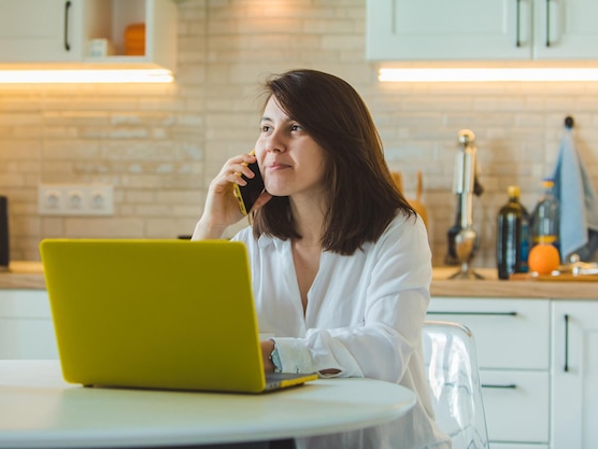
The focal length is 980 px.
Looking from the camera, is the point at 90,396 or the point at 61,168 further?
the point at 61,168

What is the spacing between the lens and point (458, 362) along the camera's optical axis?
6.43 ft

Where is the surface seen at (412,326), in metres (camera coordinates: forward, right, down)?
(1.68, 0.19, 0.18)

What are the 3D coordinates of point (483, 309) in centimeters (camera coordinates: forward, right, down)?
(302, 57, 26)

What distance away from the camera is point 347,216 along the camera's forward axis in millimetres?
1900

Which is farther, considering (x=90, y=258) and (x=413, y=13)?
(x=413, y=13)

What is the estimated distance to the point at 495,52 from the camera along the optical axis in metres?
3.30

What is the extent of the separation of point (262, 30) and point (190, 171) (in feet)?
1.97

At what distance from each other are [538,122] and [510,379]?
106 cm

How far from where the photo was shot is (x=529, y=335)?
3008 mm

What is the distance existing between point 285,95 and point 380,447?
69 centimetres

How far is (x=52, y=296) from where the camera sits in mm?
1414

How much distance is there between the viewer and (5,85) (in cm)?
385

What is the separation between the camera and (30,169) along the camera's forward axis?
3836 millimetres

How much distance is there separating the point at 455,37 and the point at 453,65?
0.15 m

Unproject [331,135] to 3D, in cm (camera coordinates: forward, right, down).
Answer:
(193, 6, -17)

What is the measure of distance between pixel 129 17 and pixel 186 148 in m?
0.54

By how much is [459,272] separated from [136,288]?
200 cm

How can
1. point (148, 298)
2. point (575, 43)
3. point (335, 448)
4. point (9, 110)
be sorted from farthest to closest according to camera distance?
1. point (9, 110)
2. point (575, 43)
3. point (335, 448)
4. point (148, 298)

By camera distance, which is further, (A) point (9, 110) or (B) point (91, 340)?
(A) point (9, 110)

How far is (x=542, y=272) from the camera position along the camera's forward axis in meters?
3.23

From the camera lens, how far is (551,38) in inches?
129

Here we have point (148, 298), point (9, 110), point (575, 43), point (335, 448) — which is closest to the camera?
point (148, 298)
